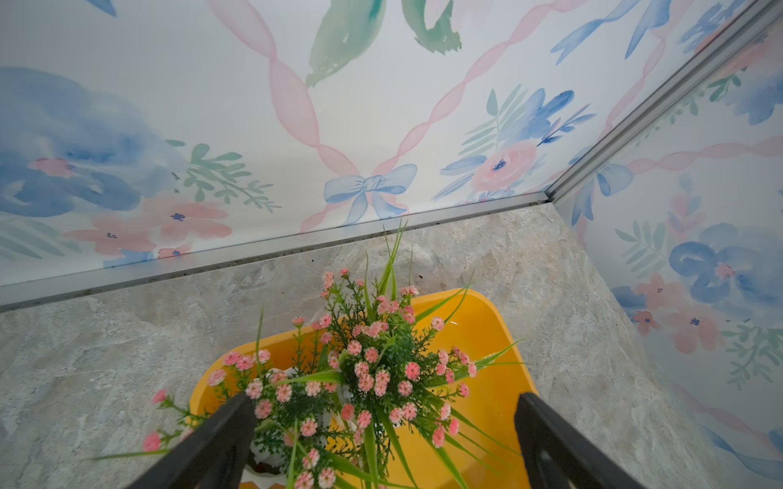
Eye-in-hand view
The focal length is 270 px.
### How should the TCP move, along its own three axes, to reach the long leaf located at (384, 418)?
left by 0.1 centimeters, down by 10.5 centimeters, forward by 6.3 centimeters

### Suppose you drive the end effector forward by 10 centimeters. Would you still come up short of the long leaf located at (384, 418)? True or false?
false

